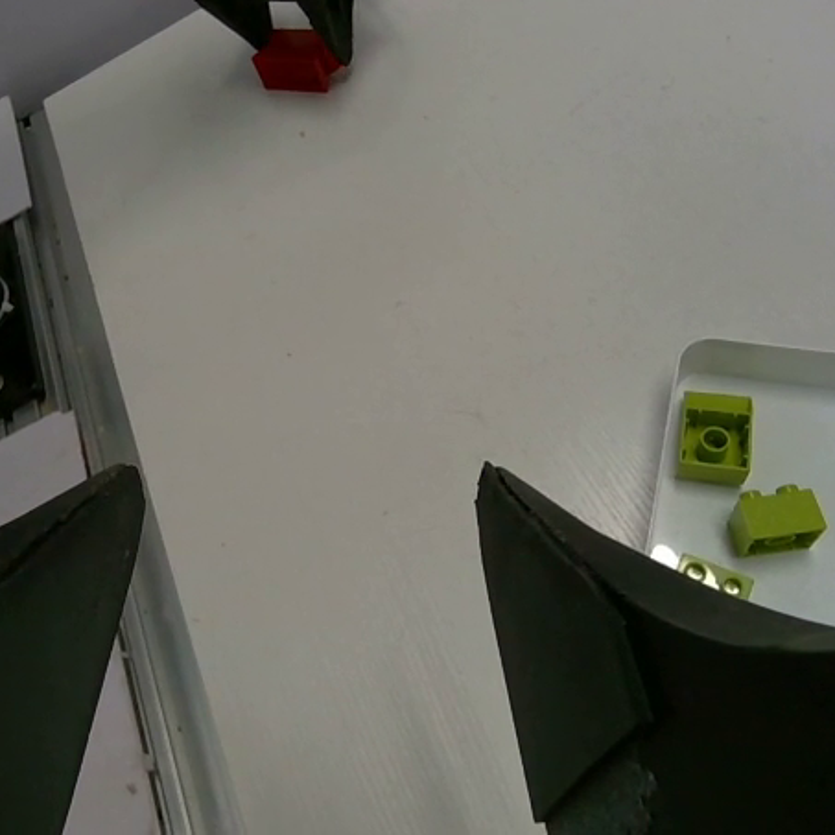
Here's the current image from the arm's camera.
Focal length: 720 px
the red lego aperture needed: 2 in
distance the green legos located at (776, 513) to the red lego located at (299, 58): 19 in
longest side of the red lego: 3 in
